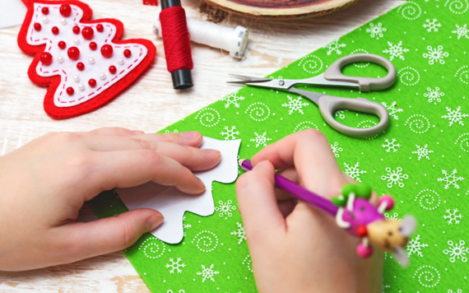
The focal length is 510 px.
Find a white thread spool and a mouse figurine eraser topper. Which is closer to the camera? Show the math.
White thread spool: at (213, 35), depth ≈ 38.9 cm
Mouse figurine eraser topper: at (373, 222), depth ≈ 22.8 cm
Depths: 22.8 < 38.9
Closer: mouse figurine eraser topper
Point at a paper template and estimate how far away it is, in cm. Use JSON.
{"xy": [181, 199], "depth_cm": 34.1}
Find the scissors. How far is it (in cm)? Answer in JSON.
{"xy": [337, 101], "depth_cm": 35.8}
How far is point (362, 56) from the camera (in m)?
0.377
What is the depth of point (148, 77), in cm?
38.9
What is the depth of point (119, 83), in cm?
38.0
